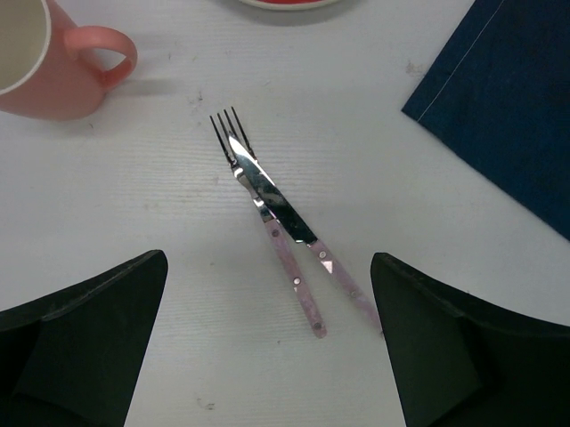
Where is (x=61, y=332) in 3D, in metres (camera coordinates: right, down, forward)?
(-0.051, 0.026, 0.079)

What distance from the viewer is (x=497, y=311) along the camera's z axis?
0.083 metres

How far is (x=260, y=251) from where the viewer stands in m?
0.308

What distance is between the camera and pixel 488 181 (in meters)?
0.318

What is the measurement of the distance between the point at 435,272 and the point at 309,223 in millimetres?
125

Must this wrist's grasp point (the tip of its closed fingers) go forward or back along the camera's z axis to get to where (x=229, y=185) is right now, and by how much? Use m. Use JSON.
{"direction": "forward", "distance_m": 0.155}

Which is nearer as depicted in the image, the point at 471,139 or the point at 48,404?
the point at 48,404

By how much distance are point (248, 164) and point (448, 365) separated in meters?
0.244

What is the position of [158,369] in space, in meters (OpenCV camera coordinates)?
(-0.109, 0.134, 0.307)

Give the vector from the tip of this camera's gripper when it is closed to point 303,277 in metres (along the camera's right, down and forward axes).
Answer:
(0.025, 0.035, 0.158)

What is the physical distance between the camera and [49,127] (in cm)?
29.2

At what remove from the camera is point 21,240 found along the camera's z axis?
0.295 metres

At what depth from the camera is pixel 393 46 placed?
30.8cm

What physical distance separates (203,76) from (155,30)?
5.6 centimetres

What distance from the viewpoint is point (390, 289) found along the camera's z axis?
12.5 cm

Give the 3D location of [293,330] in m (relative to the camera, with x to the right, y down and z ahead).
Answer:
(0.011, 0.100, 0.313)

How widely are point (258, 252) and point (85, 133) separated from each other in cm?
18.0

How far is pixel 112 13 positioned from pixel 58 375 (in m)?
0.313

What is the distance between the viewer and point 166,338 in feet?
1.004

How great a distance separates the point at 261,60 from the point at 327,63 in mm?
58

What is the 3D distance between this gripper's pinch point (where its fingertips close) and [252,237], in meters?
0.159

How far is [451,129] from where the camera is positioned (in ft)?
1.024

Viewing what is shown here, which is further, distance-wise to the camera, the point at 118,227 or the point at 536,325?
the point at 118,227

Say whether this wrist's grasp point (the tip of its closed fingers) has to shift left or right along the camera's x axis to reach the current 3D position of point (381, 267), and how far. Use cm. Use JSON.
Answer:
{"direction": "right", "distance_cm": 4.5}

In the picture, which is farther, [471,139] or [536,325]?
[471,139]
